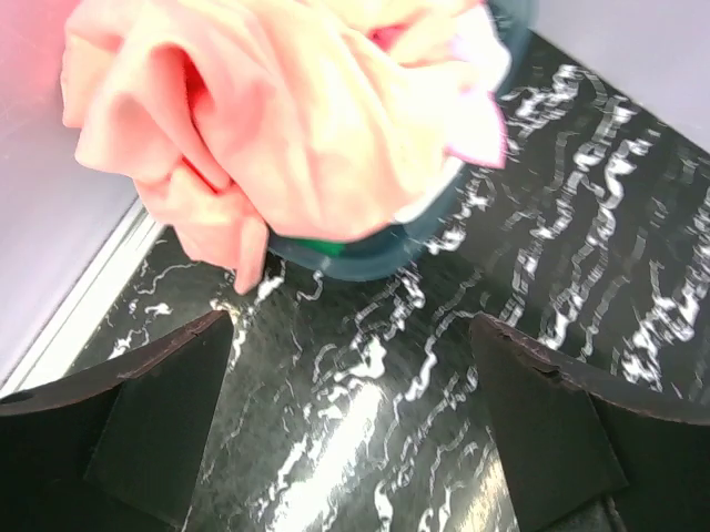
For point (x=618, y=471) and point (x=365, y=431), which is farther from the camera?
Point (x=365, y=431)
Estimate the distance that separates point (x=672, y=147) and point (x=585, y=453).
0.563 meters
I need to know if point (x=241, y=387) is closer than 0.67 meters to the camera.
Yes
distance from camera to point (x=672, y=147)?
0.499 meters
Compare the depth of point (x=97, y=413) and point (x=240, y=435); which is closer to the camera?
Point (x=97, y=413)
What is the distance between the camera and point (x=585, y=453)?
0.077 meters
